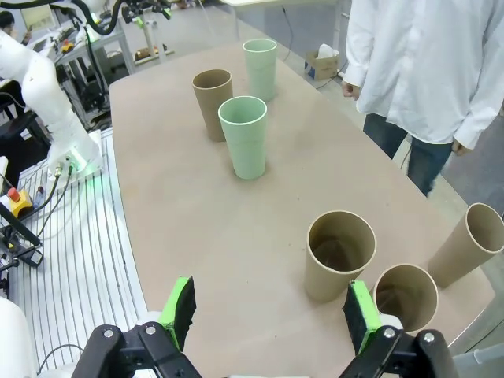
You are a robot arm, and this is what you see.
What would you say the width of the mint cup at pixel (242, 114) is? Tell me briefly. To fit around the mint cup at pixel (242, 114), the fingers should spread 7.3 cm.
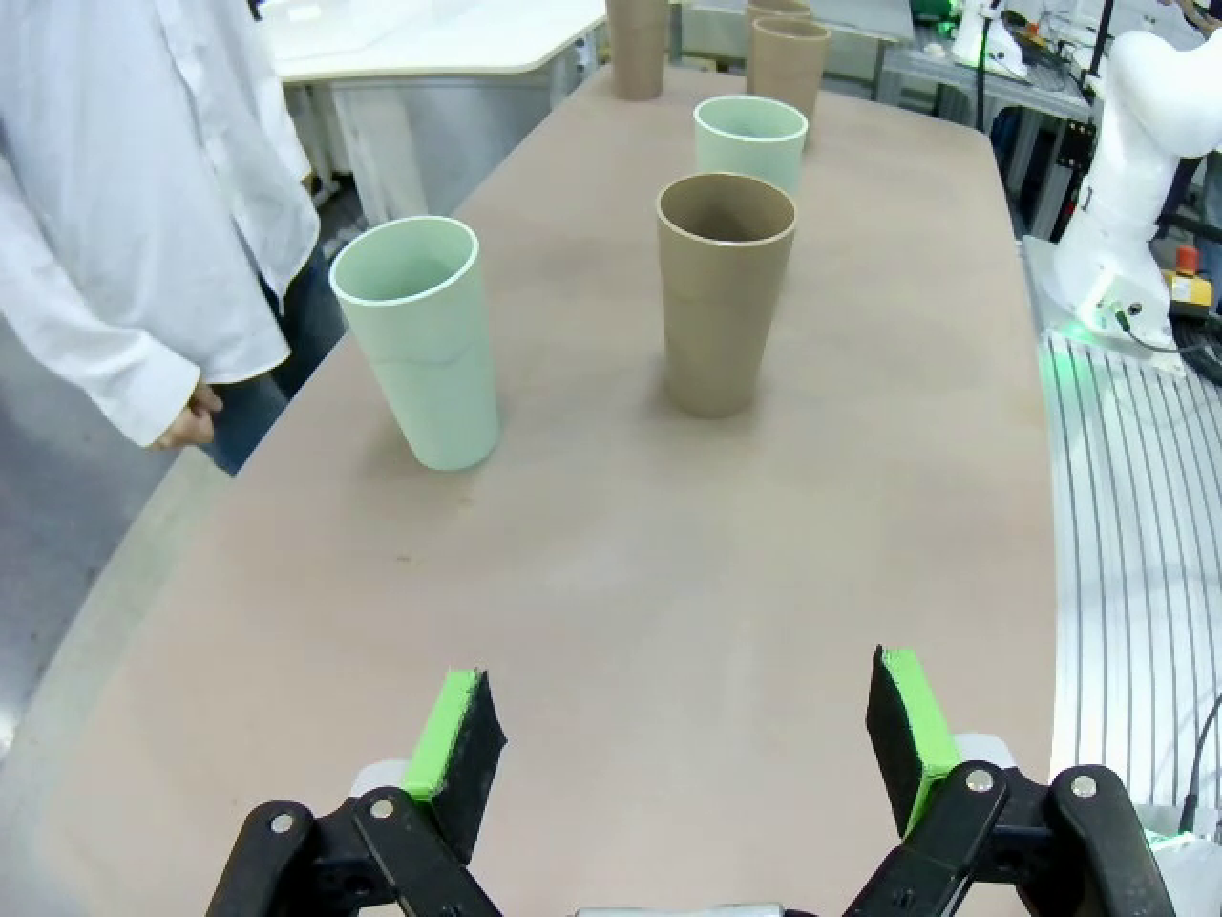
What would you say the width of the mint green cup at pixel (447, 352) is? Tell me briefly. To fit around the mint green cup at pixel (447, 352), the fingers should spread 7.5 cm.
